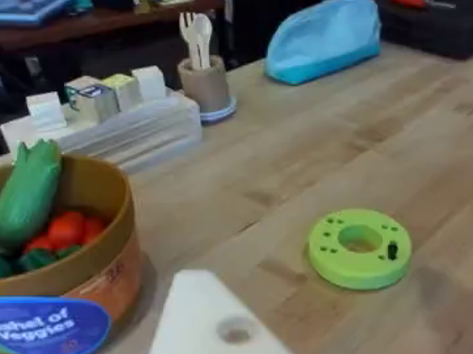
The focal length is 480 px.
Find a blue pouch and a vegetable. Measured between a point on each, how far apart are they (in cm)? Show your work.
Blue pouch: pixel (327, 37), depth: about 73.3 cm
Vegetable: pixel (28, 193), depth: about 34.7 cm
Offset in the image plane: about 35.3 cm
Depth offset = 73.3 - 34.7 = 38.6 cm
Straight-line distance = sqrt(offset in the image plane^2 + depth offset^2) = sqrt(35.3^2 + 38.6^2) = 52.3 cm
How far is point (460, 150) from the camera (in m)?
0.564
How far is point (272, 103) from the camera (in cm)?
67.1
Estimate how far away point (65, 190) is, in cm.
38.5
